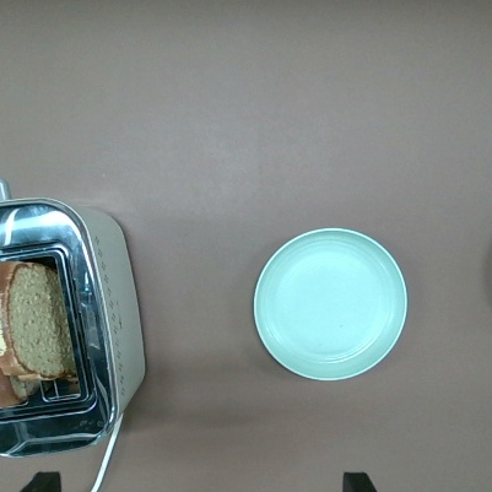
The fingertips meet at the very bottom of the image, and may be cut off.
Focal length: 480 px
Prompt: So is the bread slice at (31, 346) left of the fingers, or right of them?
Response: Easy: left.

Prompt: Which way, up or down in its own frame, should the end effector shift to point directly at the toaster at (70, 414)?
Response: It's down.

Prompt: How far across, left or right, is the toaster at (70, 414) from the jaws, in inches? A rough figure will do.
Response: Should be 6 in to the left.

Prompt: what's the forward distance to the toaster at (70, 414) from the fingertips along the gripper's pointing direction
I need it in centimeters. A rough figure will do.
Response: 29 cm or so.

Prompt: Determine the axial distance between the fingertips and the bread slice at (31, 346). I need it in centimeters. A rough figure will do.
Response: 26 cm.

